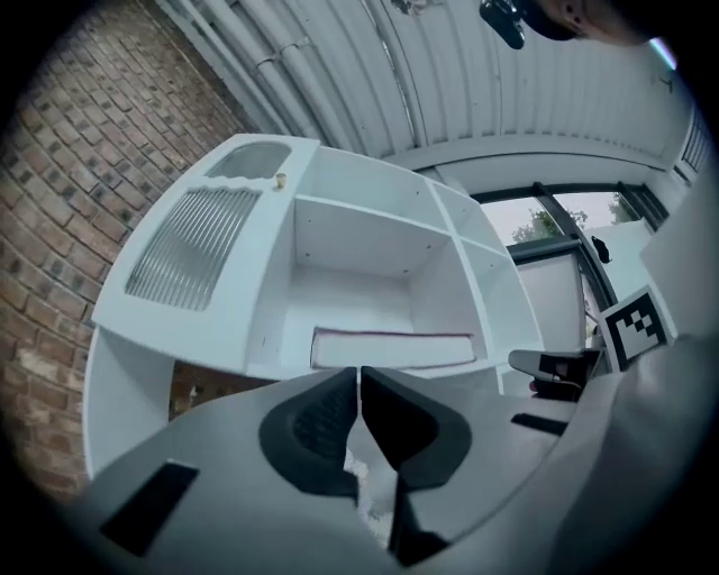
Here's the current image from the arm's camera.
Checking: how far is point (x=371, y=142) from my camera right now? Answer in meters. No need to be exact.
1.27 m

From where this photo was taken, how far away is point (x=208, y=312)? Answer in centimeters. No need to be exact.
17 cm

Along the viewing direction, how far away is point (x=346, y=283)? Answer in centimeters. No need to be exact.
56 cm

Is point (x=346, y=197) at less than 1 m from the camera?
Yes

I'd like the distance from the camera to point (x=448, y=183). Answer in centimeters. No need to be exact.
113 cm

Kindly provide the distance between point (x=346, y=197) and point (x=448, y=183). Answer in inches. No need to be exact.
39 in

